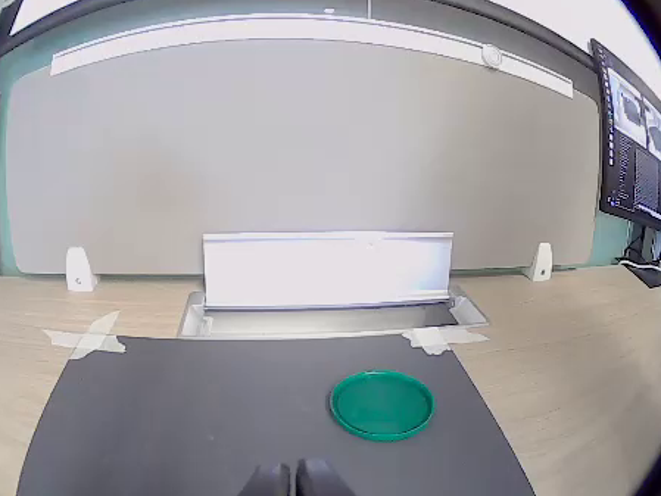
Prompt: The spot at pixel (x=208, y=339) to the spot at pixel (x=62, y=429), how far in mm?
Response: 201 mm

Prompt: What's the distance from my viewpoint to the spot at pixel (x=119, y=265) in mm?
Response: 485 mm

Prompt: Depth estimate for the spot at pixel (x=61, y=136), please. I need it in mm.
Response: 406 mm

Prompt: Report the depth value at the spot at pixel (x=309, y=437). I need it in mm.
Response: 279 mm

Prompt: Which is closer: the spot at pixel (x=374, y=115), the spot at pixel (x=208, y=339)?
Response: the spot at pixel (x=208, y=339)

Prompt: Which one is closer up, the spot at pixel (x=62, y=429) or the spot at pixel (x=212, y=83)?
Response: the spot at pixel (x=62, y=429)

